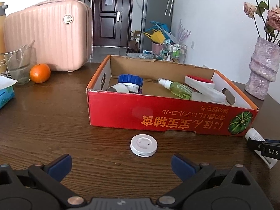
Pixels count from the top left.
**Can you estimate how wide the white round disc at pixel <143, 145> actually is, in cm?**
4.1 centimeters

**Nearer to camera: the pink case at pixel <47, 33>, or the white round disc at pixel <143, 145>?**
The white round disc

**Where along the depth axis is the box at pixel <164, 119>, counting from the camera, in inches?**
9.9 inches

